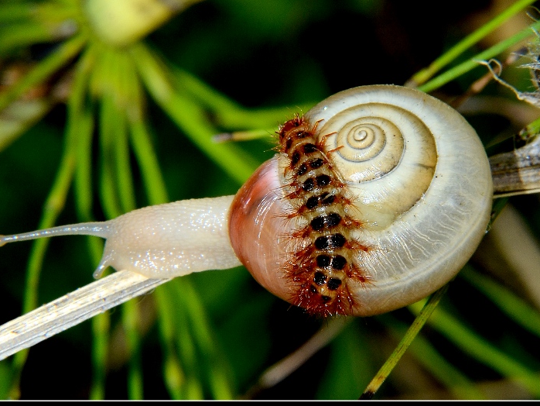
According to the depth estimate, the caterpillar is 0.034 m from the camera.
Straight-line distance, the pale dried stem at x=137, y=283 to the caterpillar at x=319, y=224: 0.011 m.
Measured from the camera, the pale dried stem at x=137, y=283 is 0.039 m away.
